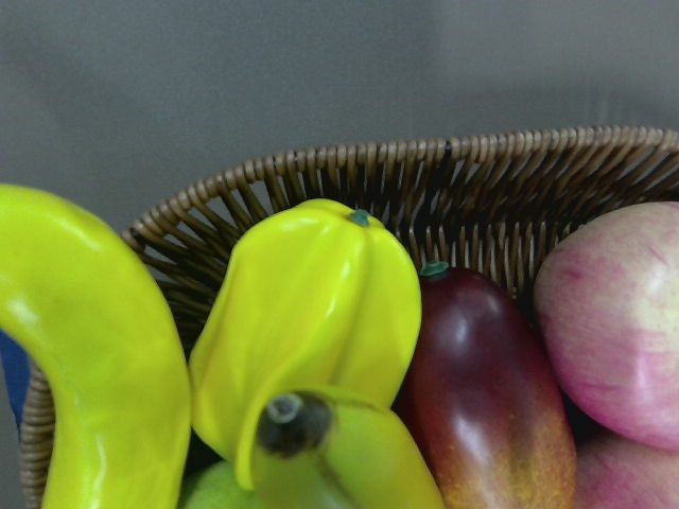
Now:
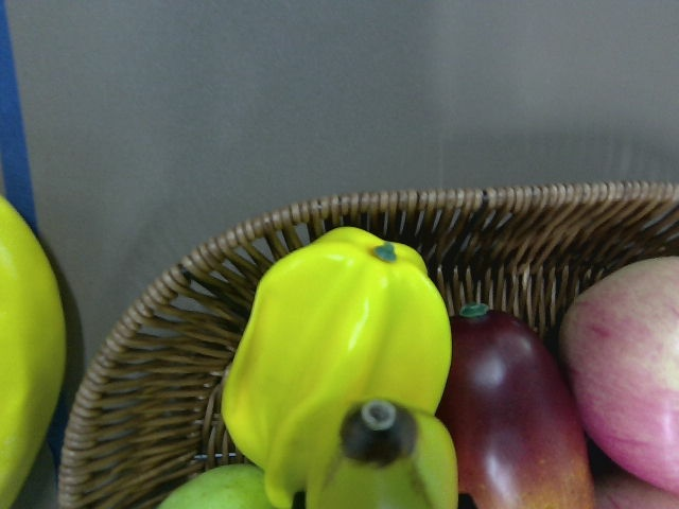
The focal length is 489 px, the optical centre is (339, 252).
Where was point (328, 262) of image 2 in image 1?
moved
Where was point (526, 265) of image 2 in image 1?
[501, 222]
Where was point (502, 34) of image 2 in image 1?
out of view
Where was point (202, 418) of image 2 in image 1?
hidden
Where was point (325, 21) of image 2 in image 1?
out of view
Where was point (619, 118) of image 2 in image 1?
[596, 72]
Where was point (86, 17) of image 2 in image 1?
out of view
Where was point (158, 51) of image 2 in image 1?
out of view
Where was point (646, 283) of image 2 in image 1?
[619, 227]
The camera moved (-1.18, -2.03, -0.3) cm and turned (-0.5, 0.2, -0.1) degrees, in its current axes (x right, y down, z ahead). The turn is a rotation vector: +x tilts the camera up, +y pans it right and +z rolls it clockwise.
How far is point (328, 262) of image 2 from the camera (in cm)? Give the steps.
In image 1: it moved, so can't triangulate
Depth by eye: about 14.4 cm
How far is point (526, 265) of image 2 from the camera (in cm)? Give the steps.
In image 1: (501, 222)
Lens distortion: small
Corrected for the turn = (501, 222) rotated by (0.5, -0.2, 0.1) degrees = (499, 218)
Disparity in y = 218 - 265 = -47 px
Pixels from centre = 218 - 252 = -34 px
Depth = (focal length * move down - pixels from centre * move ahead) / disparity = (489 * (-2.03) - (-34) * (-0.3)) / (-47) = (-992.67 - 10.2) / (-47) = -1002.87 / (-47) = 21.3 cm
